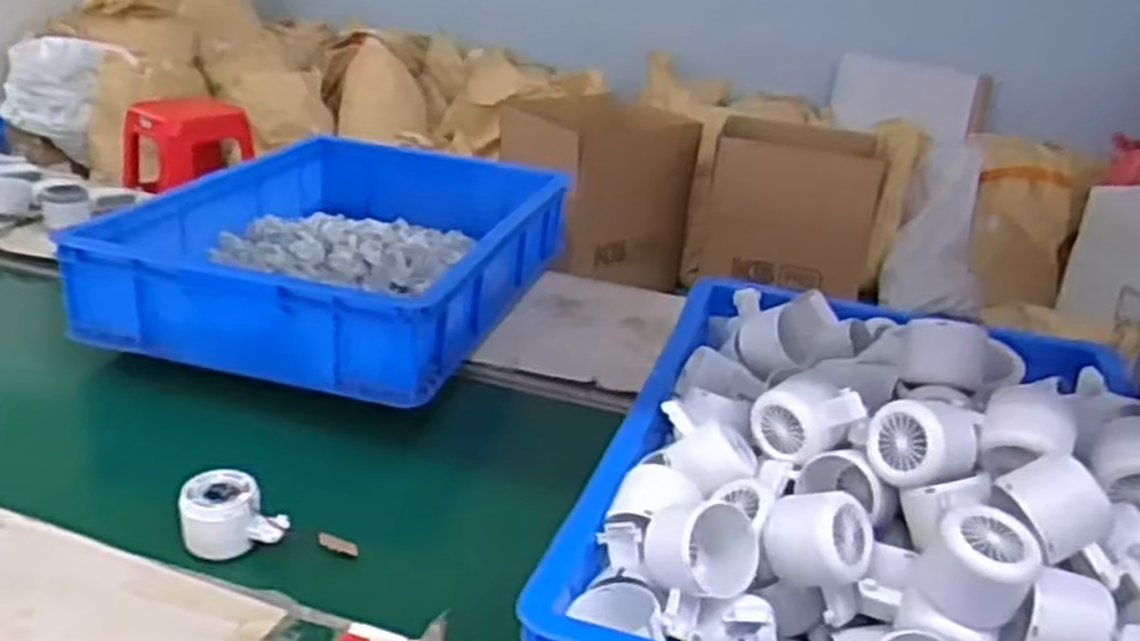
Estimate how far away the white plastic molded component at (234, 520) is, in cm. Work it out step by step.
Endpoints: (178, 518), (289, 518)
True span ≈ 9.1 cm
Span in pixels = 289 - 178 = 111 px
Focal length ≈ 990 px
Distance from the camera = focal length * true span / span in pixels = 990 * 9.1 / 111 = 81.2 cm
